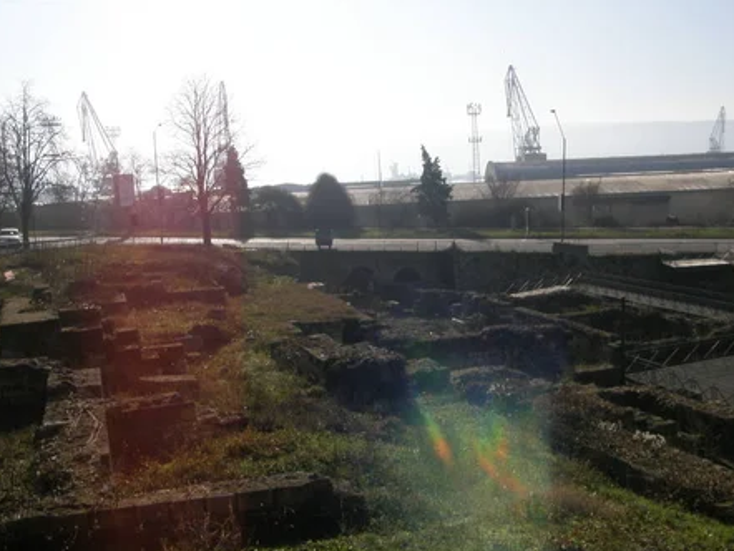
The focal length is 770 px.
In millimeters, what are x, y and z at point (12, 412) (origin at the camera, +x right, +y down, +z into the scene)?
(-4553, 1759, 10022)

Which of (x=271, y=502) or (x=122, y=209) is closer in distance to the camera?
(x=271, y=502)

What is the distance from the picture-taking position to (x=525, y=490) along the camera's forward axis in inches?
299

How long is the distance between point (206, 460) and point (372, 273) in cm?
3228

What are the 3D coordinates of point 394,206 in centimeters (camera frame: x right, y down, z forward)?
(239, -599, 6703)

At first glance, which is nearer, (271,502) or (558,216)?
(271,502)

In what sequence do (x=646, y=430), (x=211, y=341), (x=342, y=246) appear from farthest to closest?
(x=342, y=246)
(x=211, y=341)
(x=646, y=430)

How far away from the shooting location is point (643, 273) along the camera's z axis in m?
32.3

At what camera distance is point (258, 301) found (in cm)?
2301

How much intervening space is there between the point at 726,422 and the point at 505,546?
731 centimetres

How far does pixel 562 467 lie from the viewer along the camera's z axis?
8.81 m

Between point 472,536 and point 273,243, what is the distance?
1736 inches

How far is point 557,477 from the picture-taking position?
329 inches

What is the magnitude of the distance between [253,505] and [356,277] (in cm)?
3328

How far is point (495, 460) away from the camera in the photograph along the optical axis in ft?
28.7

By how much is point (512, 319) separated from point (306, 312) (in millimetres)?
5905

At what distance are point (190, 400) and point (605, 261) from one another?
26961 mm

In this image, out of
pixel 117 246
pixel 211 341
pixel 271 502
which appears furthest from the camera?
pixel 117 246

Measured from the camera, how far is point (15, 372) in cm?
1022

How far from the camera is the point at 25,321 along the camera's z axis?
12.5 meters

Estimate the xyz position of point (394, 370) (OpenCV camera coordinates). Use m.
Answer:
(0.44, 1.53, 12.40)

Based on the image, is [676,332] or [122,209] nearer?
[676,332]

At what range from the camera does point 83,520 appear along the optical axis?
550 cm
